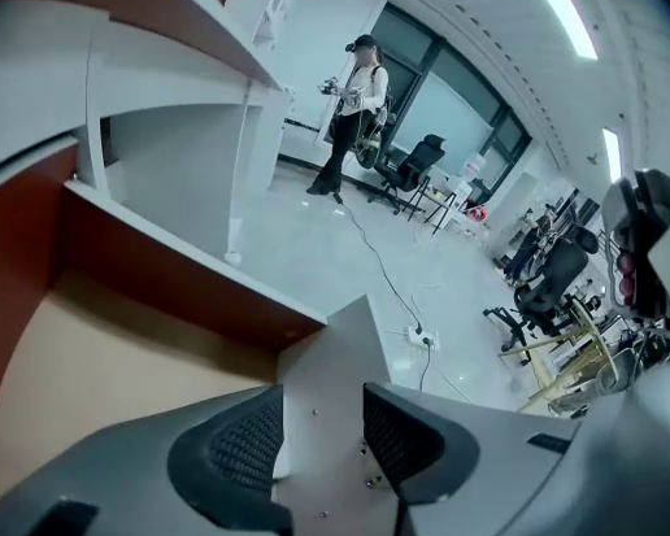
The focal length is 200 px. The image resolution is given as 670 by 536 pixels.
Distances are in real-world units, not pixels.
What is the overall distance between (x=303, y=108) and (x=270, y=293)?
2.898 meters

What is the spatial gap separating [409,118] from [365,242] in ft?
8.455

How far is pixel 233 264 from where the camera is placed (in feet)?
2.317

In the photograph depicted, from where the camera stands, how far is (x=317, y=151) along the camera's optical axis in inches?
105.42

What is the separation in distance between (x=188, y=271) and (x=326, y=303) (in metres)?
0.868

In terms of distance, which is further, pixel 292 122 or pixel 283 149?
pixel 283 149

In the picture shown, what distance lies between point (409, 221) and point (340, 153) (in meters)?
1.362

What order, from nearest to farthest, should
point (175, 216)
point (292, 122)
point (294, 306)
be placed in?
1. point (294, 306)
2. point (175, 216)
3. point (292, 122)

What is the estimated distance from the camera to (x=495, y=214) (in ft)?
11.511

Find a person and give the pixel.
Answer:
[352,110]

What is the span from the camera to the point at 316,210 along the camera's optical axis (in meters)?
1.749

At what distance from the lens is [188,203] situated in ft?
1.970

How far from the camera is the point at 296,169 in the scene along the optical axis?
8.359 ft

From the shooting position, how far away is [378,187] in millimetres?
3087

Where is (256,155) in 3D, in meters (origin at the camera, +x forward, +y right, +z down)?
(1.321, -0.572, -0.857)

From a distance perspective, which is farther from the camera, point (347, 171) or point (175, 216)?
point (347, 171)

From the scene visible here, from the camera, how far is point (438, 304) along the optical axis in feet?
4.660

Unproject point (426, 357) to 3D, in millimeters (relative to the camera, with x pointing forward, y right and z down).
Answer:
(970, 516, 487)
